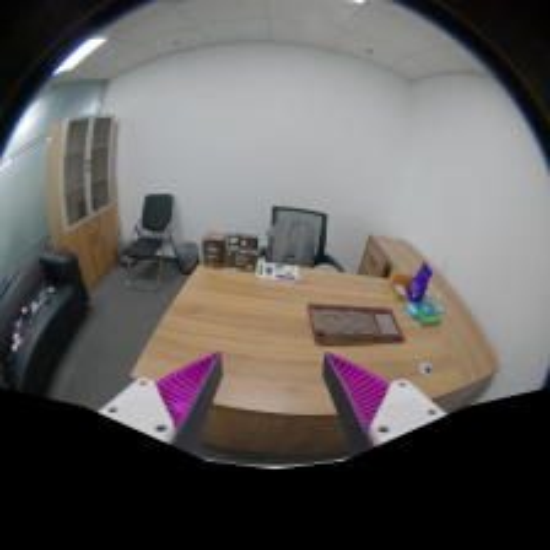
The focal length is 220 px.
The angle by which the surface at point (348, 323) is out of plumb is 89°.
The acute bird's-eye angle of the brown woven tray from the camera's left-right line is 0°.
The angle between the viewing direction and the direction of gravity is 58°.
